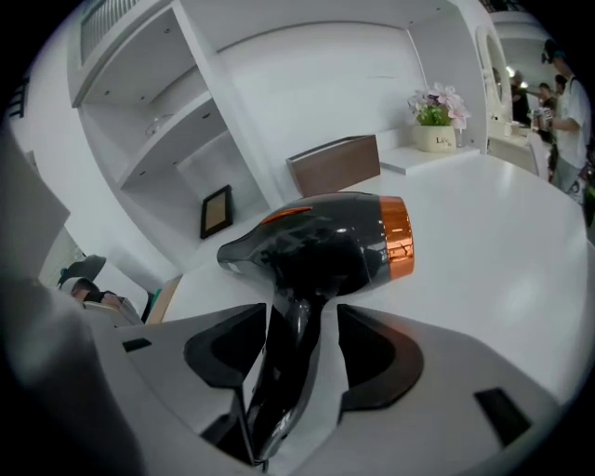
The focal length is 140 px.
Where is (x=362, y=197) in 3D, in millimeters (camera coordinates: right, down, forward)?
(48, -30, 99)

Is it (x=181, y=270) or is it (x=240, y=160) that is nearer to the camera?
(x=181, y=270)

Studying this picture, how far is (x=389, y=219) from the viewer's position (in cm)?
7.0

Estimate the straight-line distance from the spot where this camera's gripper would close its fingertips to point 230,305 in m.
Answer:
0.115

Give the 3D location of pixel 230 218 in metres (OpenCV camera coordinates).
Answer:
(-0.189, -0.050, 0.364)

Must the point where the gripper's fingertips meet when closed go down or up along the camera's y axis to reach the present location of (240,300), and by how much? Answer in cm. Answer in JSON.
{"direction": "down", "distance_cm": 3.3}

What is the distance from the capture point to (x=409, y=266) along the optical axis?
7.1cm

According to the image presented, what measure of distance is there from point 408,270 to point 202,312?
0.260 meters

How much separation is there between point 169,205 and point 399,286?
0.484 meters

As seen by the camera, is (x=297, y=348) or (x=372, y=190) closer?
(x=297, y=348)

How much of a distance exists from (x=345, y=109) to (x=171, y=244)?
2.032 feet

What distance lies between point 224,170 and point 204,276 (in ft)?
1.078

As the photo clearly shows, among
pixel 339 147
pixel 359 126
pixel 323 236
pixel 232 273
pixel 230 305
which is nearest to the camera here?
pixel 323 236

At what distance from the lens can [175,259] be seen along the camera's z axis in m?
0.273

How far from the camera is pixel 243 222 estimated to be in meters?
0.349

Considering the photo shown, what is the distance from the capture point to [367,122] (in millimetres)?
363

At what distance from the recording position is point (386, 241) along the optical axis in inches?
2.71

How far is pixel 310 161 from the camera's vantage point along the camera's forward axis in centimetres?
26.1

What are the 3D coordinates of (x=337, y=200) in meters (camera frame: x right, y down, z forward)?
(0.028, -0.027, 0.100)

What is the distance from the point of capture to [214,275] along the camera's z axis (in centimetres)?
23.6

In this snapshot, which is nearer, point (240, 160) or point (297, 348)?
point (297, 348)

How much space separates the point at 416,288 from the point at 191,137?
1.446 feet

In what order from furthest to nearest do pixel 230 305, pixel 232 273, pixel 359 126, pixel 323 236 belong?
1. pixel 359 126
2. pixel 232 273
3. pixel 230 305
4. pixel 323 236

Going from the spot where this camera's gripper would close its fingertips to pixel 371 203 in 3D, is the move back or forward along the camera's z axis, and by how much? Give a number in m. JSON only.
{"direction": "back", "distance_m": 0.023}

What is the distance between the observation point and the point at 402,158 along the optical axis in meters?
0.309

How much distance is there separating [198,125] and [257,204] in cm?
26.0

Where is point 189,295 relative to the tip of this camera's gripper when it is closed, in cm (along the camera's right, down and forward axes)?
(-20.5, 6.0, 11.4)
